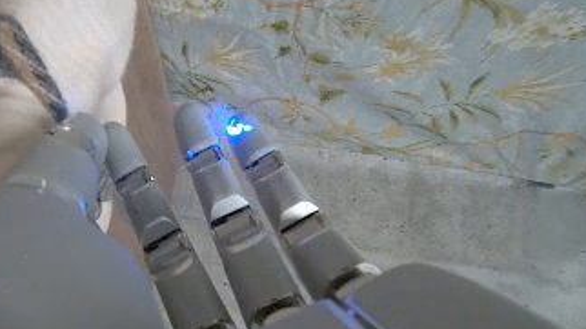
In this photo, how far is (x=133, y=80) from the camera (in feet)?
1.780

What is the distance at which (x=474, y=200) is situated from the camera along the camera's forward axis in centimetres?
96.9

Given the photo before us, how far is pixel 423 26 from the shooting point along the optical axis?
0.614 m

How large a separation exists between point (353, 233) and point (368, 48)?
38.1 cm

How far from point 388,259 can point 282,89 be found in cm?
39.2

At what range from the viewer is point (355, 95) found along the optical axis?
2.468ft

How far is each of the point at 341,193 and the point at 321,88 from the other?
0.883ft

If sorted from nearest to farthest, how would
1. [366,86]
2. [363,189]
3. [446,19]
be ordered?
1. [446,19]
2. [366,86]
3. [363,189]

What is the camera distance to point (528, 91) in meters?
0.719

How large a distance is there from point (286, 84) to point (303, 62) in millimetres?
60

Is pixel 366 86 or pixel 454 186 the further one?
pixel 454 186

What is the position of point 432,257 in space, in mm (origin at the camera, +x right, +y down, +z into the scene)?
(267, 180, 910)

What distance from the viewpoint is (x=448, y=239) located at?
3.050ft

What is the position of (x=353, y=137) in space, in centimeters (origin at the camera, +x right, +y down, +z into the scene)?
(10.6, -4.3, 87.0)

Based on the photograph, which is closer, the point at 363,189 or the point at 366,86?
the point at 366,86

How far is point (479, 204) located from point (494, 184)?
54 mm

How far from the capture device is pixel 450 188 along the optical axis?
97.3 centimetres

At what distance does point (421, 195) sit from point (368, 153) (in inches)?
5.49

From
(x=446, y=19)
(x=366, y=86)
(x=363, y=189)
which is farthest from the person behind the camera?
(x=363, y=189)

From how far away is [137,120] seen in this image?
0.574 meters

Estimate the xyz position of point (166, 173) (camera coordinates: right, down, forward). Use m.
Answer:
(-0.255, 0.014, 0.794)

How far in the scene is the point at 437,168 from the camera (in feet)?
3.160
